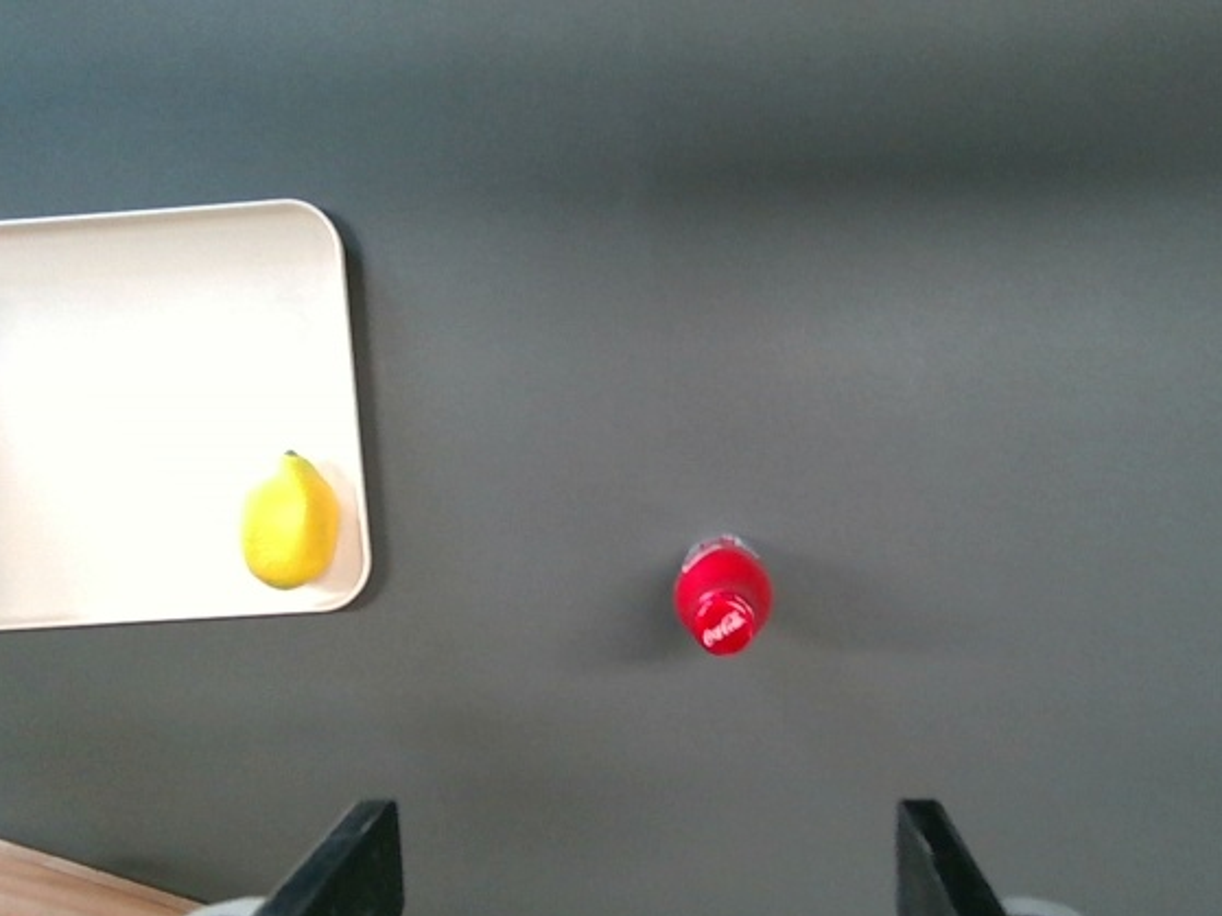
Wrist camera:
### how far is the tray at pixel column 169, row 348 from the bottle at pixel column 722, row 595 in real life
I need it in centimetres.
40.8 cm.

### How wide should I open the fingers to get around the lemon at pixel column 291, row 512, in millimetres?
63 mm.

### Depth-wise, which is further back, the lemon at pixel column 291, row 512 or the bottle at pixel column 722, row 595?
The lemon.

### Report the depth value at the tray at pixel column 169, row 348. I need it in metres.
0.548 m.

